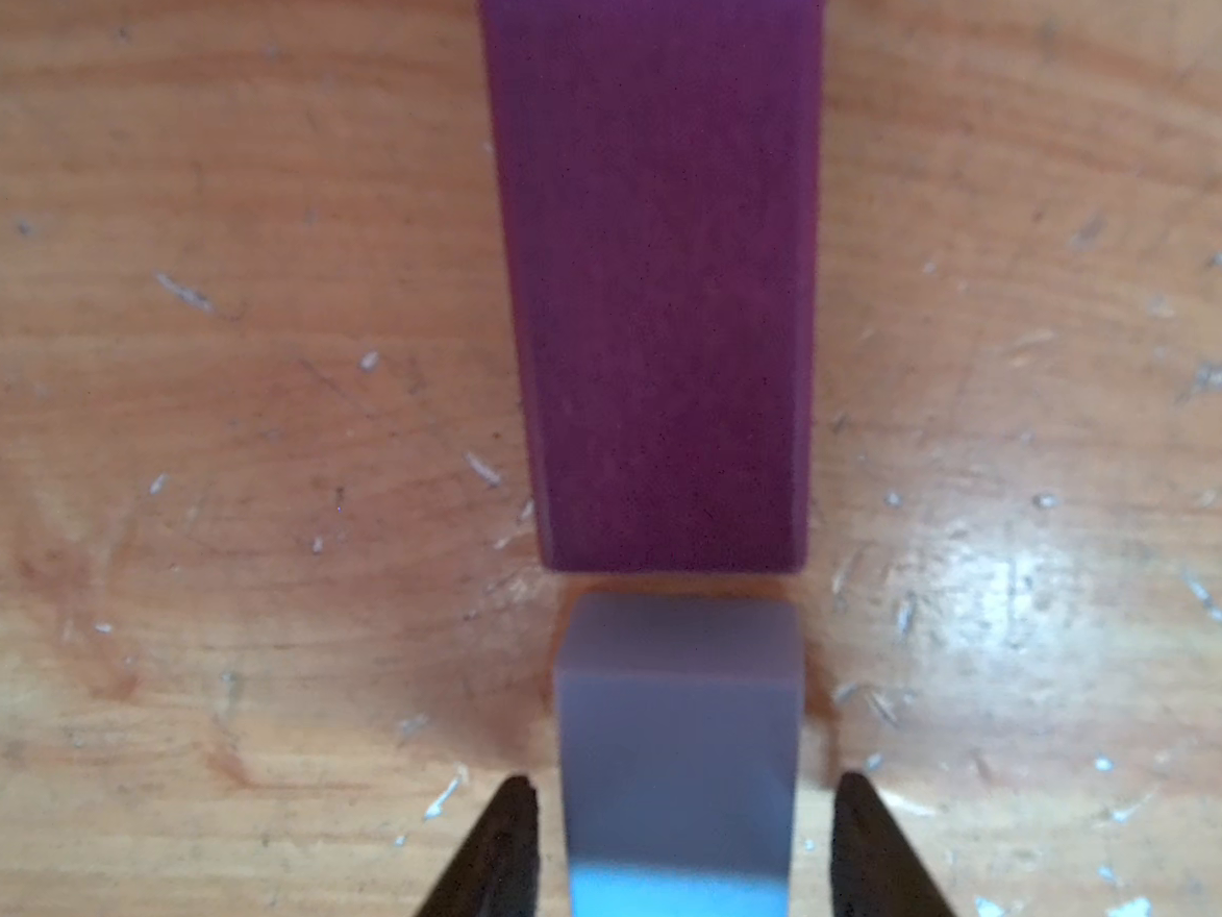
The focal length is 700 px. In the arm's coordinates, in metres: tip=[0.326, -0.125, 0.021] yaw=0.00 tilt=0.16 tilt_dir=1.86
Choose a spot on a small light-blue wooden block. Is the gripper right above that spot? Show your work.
Small light-blue wooden block: at (676, 732)
Where the gripper would land: (683, 810)
Gap right in the image ≈ 0.000 m
Gap up in the image ≈ 0.021 m
Image right, in the arm's axes = (cos(yaw), sin(yaw)) = (cos(0.00), sin(0.00)) = (1.000, 0.000)
Image up, in the arm's axes = (-sin(yaw), cos(yaw)) = (0.000, 1.000)
Move = gap right × image right + gap up × image up = 0.000 × (1.000, 0.000) + 0.021 × (0.000, 1.000) = (0.000, 0.021) m
Target = tip + move = (0.326, -0.125) + (0.000, 0.021) = (0.326, -0.104) m
Distance to move = √(0.000² + 0.021²) = 0.021 m
Lined up (within 0.02 m)? 0.021 ≥ 0.02, so no
